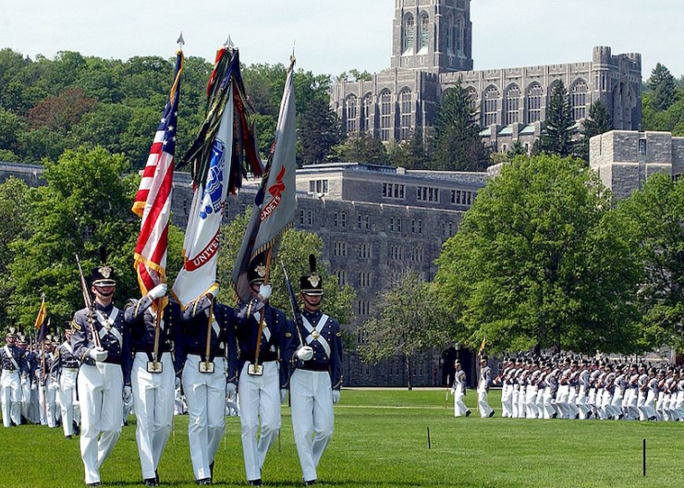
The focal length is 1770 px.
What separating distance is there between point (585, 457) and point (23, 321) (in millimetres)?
47737

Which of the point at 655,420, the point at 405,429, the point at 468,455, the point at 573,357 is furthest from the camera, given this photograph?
the point at 573,357

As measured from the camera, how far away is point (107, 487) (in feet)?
69.2

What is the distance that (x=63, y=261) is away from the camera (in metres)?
73.4

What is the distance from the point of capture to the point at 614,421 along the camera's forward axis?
51040 millimetres

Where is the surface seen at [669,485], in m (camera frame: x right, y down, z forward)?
(4.29, 3.17, 23.31)

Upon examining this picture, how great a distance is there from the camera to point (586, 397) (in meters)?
56.8

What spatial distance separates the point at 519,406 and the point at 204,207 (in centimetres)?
3343

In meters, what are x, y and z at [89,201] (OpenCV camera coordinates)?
(-10.50, -1.75, 73.61)

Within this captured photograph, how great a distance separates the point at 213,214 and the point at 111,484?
439 cm

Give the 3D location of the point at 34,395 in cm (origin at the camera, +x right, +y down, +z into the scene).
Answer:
(-712, 350, 4111)

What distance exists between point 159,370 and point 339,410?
35.8m

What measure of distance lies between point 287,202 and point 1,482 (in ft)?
19.2

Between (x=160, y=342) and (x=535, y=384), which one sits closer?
(x=160, y=342)

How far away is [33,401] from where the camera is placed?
41019 millimetres

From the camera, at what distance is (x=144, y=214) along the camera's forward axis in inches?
937

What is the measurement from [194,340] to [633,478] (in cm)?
659

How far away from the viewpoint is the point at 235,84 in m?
24.8

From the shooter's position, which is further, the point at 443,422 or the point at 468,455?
the point at 443,422

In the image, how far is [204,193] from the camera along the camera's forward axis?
2437 cm

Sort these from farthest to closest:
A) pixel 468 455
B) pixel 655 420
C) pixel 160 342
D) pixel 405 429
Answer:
pixel 655 420
pixel 405 429
pixel 468 455
pixel 160 342

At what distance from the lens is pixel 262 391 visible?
22.5 meters

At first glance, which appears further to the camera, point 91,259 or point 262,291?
point 91,259
